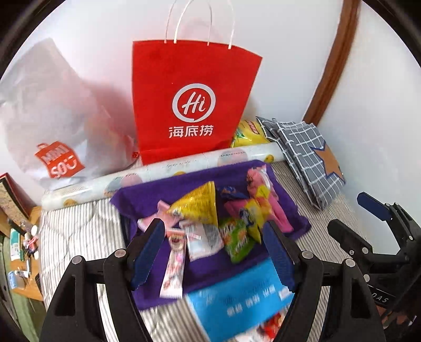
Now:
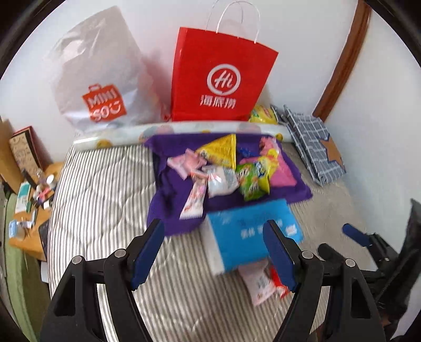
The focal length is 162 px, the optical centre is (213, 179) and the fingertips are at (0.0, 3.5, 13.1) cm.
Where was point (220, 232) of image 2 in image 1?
[204, 315]
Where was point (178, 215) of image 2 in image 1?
[157, 293]
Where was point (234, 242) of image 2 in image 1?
[221, 322]
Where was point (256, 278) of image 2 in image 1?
[248, 337]
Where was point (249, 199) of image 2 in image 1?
[237, 259]
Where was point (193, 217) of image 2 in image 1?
[173, 297]
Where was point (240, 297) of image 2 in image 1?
out of view
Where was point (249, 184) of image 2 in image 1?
[235, 242]
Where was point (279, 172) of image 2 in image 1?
[272, 219]
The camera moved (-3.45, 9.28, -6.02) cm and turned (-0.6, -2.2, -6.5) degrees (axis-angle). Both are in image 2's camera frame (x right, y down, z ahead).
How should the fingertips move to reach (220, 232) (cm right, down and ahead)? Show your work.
Same point in image 1: (204, 315)
Lens distortion: too large to triangulate
Depth by eye ≈ 21.4 cm
Right of the camera ≈ 0.9 cm
Down from the camera ≈ 7.4 cm
Offset = (right, down, depth) − fingertips = (0.9, 7.4, 21.4) − (0.0, 3.5, 13.1) = (0.9, 3.9, 8.3) cm
Is that point where the fingertips would close? no
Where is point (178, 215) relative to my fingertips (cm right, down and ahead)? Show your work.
Same point in image 1: (157, 293)
Lens distortion: too large to triangulate
Depth by eye ≈ 26.2 cm
Right of the camera ≈ -5.9 cm
Down from the camera ≈ 6.0 cm
Offset = (right, down, depth) − fingertips = (-5.9, 6.0, 26.2) − (0.0, 3.5, 13.1) = (-5.9, 2.5, 13.1) cm
Is that point where the fingertips would close? no
